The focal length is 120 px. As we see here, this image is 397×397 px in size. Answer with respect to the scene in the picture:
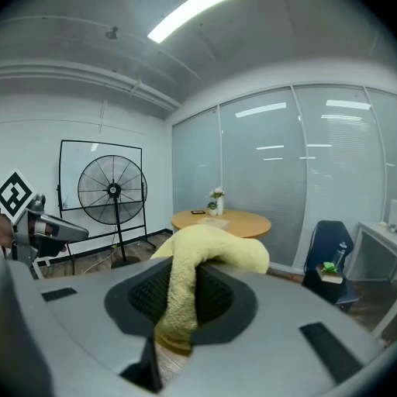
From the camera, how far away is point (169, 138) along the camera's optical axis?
2285 millimetres

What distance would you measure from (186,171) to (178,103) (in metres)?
1.474

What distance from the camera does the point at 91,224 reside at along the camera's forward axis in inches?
52.62

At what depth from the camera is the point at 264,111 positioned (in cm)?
124.2

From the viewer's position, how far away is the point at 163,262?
3.49 inches

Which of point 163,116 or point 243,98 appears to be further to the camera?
point 163,116

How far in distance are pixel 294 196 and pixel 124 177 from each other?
6.451ft

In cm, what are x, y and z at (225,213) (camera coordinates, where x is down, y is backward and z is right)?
(17.3, -140.2, 32.4)

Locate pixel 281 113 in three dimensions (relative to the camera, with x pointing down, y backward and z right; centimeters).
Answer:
(-104.6, -112.3, 106.3)

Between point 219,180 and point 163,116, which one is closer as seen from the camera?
point 219,180

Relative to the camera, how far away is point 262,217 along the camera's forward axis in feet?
3.854

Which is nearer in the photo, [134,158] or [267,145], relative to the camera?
[267,145]

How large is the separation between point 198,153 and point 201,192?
677 mm

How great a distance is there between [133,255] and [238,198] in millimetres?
1789

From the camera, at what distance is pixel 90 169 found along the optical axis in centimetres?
92.1

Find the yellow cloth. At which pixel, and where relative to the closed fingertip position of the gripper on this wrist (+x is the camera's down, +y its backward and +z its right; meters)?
[200, 246], offset (-0.014, 0.013, 0.020)

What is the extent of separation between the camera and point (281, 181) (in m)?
1.247

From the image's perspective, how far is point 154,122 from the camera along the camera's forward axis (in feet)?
7.114
